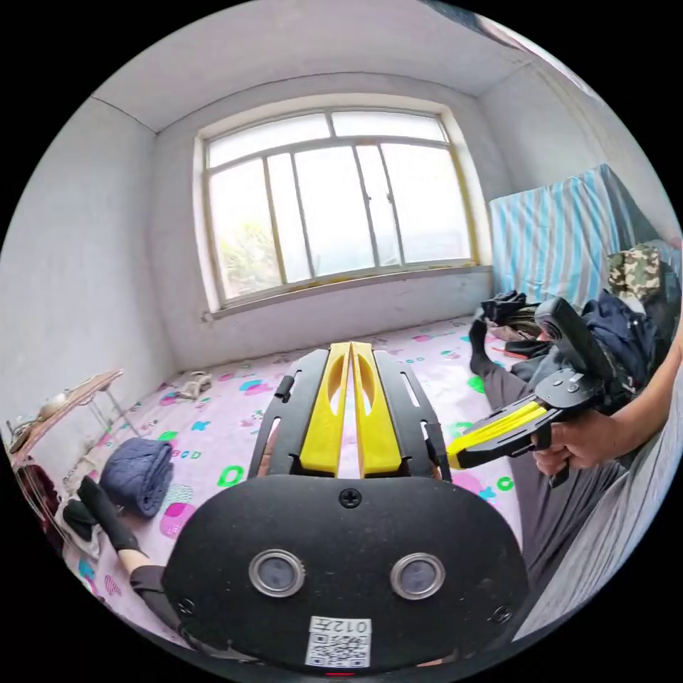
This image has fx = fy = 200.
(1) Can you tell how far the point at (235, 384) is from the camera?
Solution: 112 cm
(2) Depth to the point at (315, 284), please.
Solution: 153 cm
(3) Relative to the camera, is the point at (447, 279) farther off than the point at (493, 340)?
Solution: yes
